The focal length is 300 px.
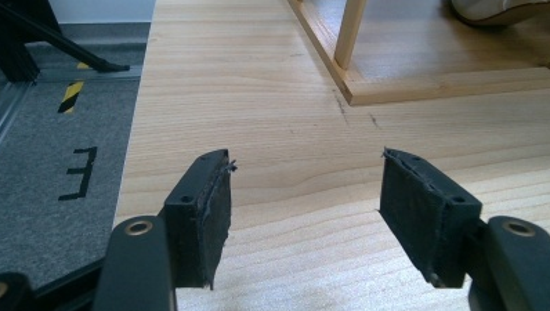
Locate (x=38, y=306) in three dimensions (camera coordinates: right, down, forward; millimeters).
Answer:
(-45, 29, 56)

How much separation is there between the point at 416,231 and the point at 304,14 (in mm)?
278

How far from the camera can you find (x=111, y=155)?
91.7 centimetres

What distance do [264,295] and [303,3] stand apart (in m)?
0.30

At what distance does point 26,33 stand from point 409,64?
131.7 cm

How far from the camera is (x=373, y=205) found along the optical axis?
168 mm

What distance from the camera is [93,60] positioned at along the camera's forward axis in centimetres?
113.7

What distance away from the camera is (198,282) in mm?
73

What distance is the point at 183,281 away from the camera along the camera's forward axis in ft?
0.24

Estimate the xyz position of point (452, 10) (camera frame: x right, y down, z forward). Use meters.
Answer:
(0.215, -0.175, 0.359)

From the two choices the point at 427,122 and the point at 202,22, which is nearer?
the point at 427,122

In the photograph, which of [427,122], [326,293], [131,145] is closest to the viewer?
[326,293]

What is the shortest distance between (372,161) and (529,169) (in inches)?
4.20

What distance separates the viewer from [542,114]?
0.24 metres

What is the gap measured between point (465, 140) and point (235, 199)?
6.55 inches

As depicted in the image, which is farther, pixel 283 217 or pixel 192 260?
pixel 283 217

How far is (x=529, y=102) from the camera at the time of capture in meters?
0.25

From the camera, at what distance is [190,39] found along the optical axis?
273mm

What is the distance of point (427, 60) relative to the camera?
0.27 m

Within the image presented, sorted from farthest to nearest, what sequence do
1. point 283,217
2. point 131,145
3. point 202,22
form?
1. point 202,22
2. point 131,145
3. point 283,217

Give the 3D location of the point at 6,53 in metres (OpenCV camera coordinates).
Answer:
(-0.915, -0.348, 1.005)

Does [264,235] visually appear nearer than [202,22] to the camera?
Yes

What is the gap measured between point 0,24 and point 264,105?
1.20 m
